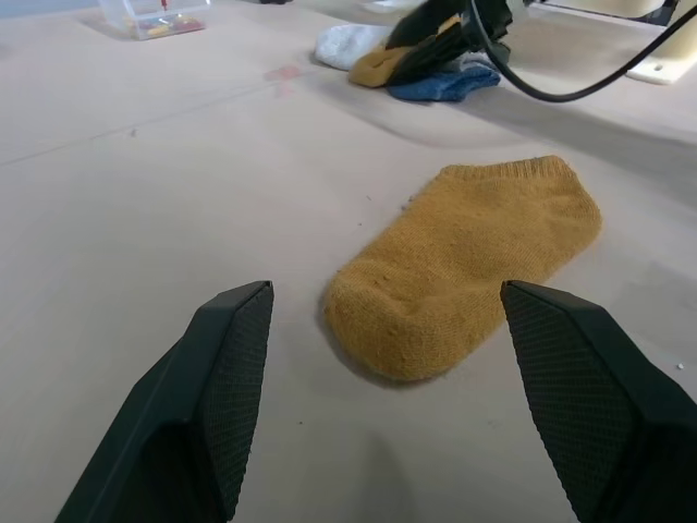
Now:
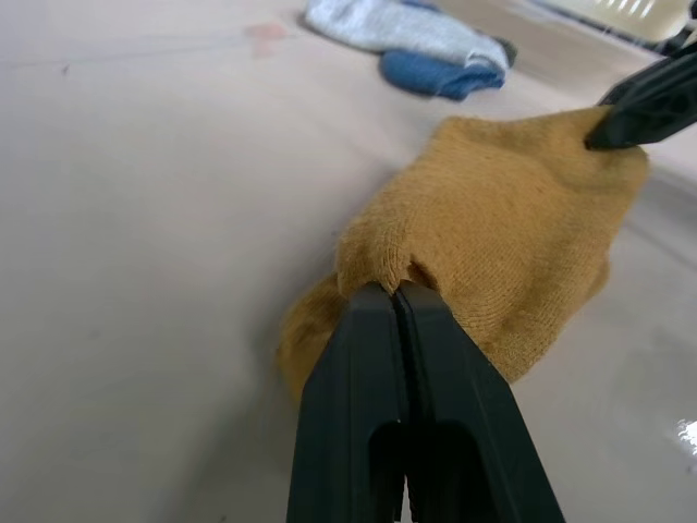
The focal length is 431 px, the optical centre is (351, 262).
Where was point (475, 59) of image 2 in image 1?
[468, 63]
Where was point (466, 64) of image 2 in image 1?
[461, 69]
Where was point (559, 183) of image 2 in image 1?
moved
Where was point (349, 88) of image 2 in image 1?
[360, 108]
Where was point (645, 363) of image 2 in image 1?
[638, 292]
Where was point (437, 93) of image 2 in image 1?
[438, 98]
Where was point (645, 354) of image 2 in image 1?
[639, 286]
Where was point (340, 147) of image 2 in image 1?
[358, 158]
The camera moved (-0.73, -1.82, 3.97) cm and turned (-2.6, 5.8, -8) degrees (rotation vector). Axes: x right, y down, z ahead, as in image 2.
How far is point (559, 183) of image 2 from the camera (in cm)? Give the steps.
Same point in image 1: it moved, so can't triangulate
Depth: about 17.7 cm
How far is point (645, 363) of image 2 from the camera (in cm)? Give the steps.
Same point in image 1: (638, 292)
Lens distortion: small
Corrected for the turn = (638, 292) rotated by (2.6, -5.8, 8) degrees = (573, 306)
Disparity in x = 573 - 645 = -72 px
Pixels from centre = 573 - 351 = 222 px
Depth = (focal length * move right - pixels from centre * move ahead) / disparity = (431 * (-0.73) - 222 * 3.97) / (-72) = (-314.63 - 881.34) / (-72) = -1195.97 / (-72) = 16.6 cm
